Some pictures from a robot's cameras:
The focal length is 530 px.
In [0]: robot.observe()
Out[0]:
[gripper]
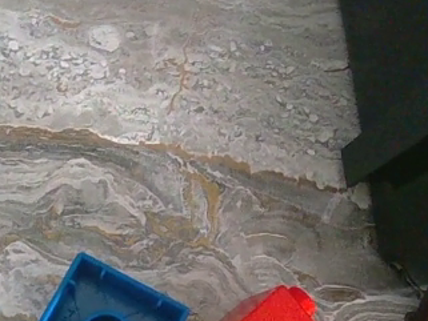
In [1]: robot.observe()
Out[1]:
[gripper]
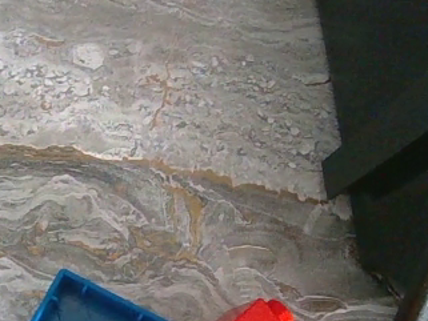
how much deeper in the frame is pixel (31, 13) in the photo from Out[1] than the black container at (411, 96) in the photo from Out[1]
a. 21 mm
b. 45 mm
b. 45 mm
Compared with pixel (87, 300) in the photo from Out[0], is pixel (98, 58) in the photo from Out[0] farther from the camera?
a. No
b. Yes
b. Yes
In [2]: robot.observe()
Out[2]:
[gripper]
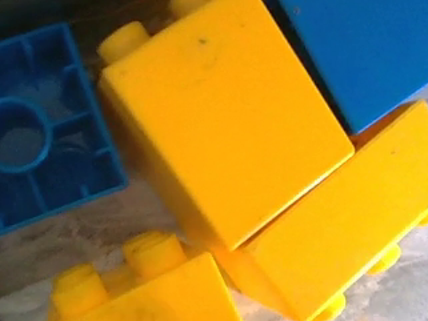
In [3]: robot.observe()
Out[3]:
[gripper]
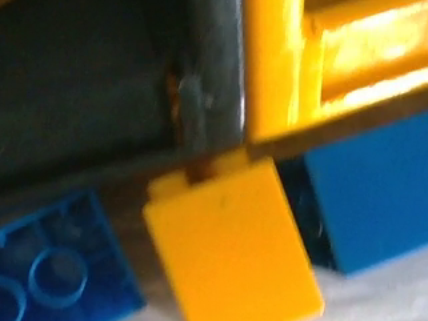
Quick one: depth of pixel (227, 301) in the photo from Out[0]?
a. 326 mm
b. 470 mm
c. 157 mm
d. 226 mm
c. 157 mm
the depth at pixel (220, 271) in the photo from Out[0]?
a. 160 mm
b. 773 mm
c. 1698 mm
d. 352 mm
a. 160 mm
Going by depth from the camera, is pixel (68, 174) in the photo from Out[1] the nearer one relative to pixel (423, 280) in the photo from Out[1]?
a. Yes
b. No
b. No
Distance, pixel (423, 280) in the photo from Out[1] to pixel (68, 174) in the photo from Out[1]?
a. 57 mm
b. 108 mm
b. 108 mm
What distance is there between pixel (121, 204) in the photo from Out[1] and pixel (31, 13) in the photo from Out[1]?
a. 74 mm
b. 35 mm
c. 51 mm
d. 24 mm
a. 74 mm
